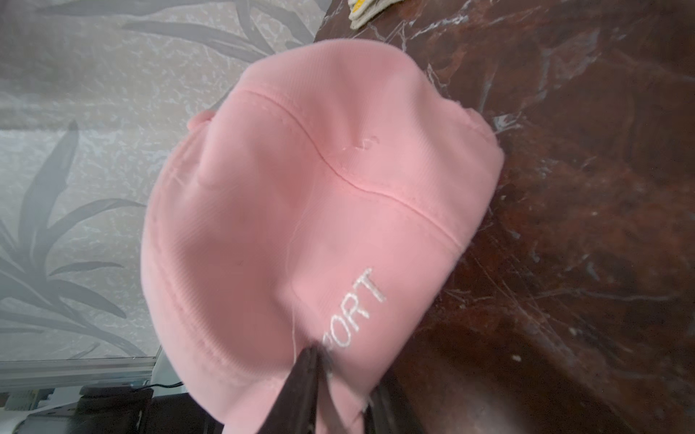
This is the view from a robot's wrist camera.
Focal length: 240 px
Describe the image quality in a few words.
Soft focus, with some blur near the bottom
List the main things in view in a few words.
Pink cap, dark gripper tips, marbled surface, leaf-patterned wall, part of a whitish and yellow item
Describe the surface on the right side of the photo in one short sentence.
It is a glossy, dark reddish-brown surface with pale, marble-like veins.
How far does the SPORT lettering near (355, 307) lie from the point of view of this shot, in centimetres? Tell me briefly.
Roughly 8.8 cm.
